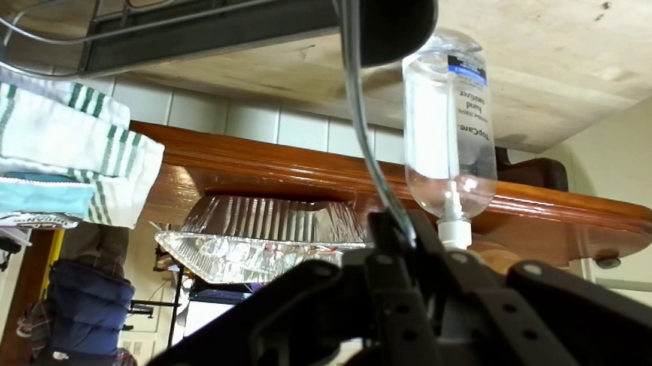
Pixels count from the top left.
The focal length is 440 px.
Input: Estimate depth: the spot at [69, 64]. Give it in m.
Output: 0.570 metres
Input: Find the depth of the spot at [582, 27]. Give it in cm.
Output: 47.2 centimetres
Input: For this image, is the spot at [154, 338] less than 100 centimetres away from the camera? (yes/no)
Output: no
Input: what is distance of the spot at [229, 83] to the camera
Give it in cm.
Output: 59.7 centimetres
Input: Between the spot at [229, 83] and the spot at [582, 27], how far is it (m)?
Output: 0.420 metres
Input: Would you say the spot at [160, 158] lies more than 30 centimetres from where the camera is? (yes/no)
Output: yes
